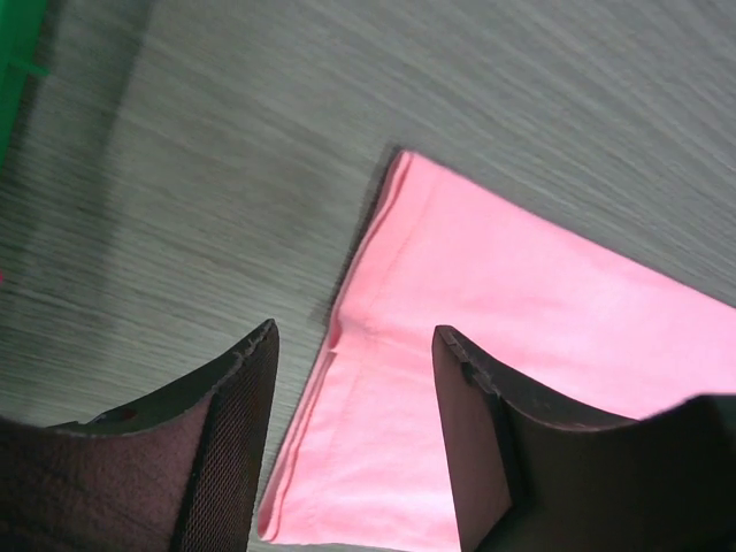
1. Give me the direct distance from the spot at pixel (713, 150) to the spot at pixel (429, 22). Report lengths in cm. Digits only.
18.8
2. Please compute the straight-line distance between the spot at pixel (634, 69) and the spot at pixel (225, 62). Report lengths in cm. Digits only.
20.4
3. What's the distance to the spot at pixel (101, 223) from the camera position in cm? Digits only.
18.5
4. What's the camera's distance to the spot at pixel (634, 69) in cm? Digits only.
23.2
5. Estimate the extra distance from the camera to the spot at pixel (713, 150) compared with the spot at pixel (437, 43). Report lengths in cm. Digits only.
5.8
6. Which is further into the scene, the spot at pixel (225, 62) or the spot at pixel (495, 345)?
spot at pixel (495, 345)
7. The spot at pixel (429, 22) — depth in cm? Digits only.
19.9
